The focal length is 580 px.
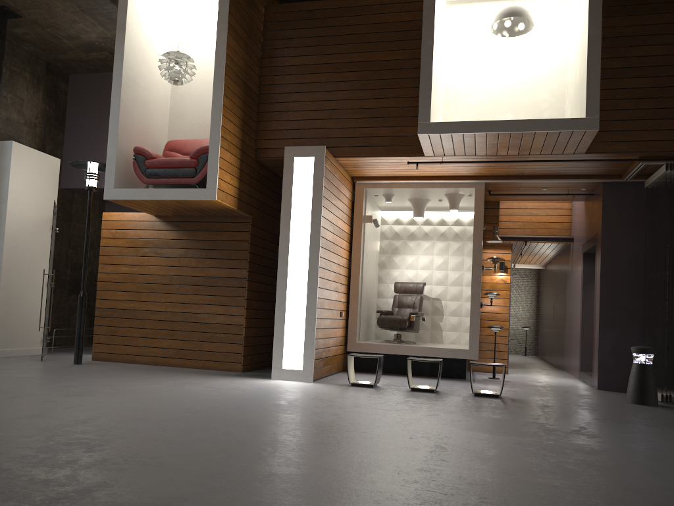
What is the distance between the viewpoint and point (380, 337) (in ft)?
35.3

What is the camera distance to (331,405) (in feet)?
18.5

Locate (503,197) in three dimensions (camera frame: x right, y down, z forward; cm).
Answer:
(289, -147, 1009)

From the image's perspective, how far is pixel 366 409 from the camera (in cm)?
550

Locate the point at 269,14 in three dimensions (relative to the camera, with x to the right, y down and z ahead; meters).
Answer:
(-0.99, -3.90, 8.52)

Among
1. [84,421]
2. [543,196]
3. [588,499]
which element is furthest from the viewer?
[543,196]

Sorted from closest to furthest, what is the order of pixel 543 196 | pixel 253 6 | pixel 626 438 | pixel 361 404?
1. pixel 626 438
2. pixel 361 404
3. pixel 253 6
4. pixel 543 196

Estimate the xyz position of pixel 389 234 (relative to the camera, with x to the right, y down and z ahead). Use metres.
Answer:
(0.99, -0.88, 10.86)

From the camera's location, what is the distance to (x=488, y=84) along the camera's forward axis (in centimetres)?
847

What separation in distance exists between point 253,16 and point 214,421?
19.8ft

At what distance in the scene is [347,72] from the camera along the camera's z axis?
8.17 m

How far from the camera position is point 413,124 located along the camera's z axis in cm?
789

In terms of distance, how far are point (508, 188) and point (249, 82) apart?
14.3ft

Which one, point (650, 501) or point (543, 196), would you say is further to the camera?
point (543, 196)

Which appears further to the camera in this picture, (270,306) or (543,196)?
(543,196)

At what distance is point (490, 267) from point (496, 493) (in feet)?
25.7

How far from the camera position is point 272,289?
30.6 ft

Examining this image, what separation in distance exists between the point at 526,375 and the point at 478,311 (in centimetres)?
231

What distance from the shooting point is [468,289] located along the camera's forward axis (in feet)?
34.3

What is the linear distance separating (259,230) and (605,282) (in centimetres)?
513

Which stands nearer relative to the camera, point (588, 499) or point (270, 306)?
point (588, 499)

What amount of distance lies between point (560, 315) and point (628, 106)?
20.4 ft

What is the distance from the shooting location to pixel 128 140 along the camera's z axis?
786 cm
